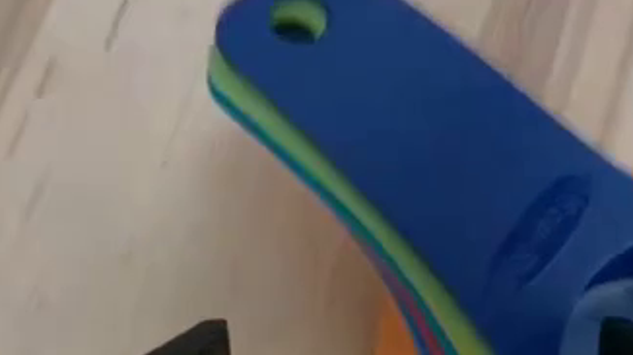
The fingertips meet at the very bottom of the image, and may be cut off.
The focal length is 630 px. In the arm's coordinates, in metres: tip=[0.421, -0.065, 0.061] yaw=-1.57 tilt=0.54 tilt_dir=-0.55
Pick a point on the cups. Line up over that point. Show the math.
Cups: at (523, 328)
Spot straight below the gripper: (419, 340)
Error right in the image ≈ 0.015 m
Error up in the image ≈ 0.002 m
Image right, in the arm's axes = (cos(yaw), sin(yaw)) = (cos(-1.57), sin(-1.57)) = (0.001, -1.000)
Image up, in the arm's axes = (-sin(yaw), cos(yaw)) = (1.000, 0.001)
Move = error right · image right + error up · image up = 0.015 · (0.001, -1.000) + 0.002 · (1.000, 0.001) = (0.002, -0.015) m
Goal = tip + move = (0.421, -0.065) + (0.002, -0.015) = (0.423, -0.080) m
Distance to move = √(0.002² + (-0.015)²) = 0.015 m
Lined up to begin with (within 0.02 m)? 0.015 < 0.02, so yes
